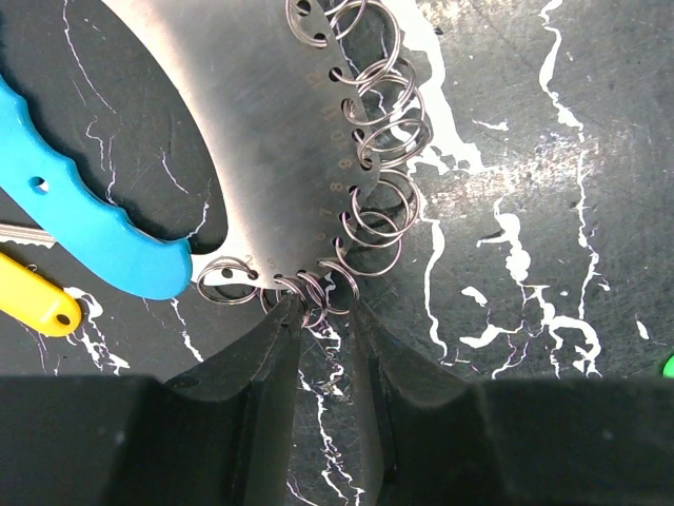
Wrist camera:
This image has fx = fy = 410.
Along the tool's pointing axis, how far past the tip is the yellow key seen at (28, 297)? No need to be exact. -> 1 centimeter
Lateral shift needed to align the end effector with the bare silver key seen at (26, 232)? No need to be exact. -> 11 centimeters to the left
Exercise: find the lateral displacement from the fingertips to the yellow key seen at (28, 297). No need to be exact. -> 12 centimeters to the left
